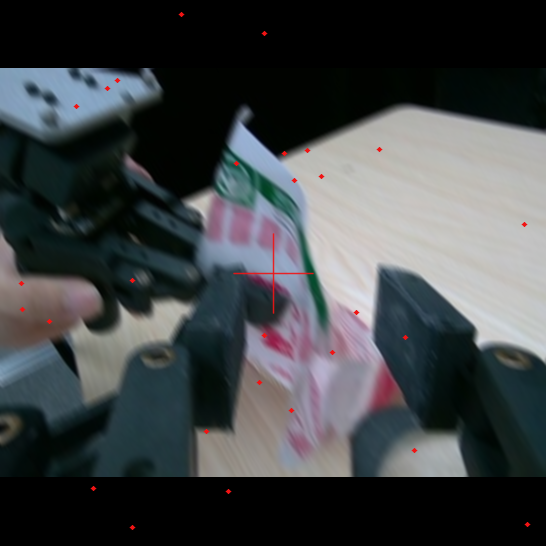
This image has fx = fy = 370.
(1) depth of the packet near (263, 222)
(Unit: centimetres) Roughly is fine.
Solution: 15 centimetres
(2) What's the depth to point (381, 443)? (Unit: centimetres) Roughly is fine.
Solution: 14 centimetres
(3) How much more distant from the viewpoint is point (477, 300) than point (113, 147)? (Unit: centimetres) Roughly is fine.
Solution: 13 centimetres
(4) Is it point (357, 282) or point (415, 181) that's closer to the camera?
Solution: Point (357, 282)
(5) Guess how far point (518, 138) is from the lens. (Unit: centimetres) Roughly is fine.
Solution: 47 centimetres
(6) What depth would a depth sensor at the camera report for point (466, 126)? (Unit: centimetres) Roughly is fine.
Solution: 53 centimetres
